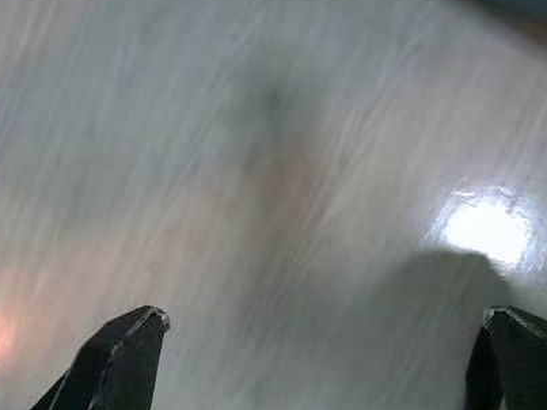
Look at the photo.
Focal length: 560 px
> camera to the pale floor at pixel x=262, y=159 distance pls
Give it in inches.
26 in or so.
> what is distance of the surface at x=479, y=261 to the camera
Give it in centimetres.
Estimated at 60 cm.
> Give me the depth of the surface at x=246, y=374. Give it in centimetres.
Roughly 66 cm from the viewpoint.
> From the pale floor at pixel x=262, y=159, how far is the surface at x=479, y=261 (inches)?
Around 11 in, point to point.
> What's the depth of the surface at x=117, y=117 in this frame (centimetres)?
71 cm or so.
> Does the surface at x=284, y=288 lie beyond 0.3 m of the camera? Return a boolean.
true
